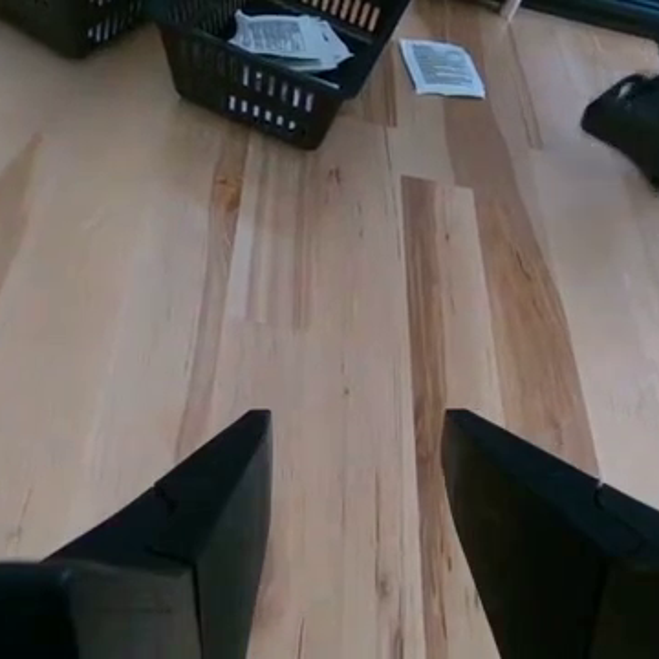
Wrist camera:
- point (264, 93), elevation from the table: 30 millimetres.
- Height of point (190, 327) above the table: 0 millimetres.
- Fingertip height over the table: 130 millimetres.
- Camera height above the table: 228 millimetres.
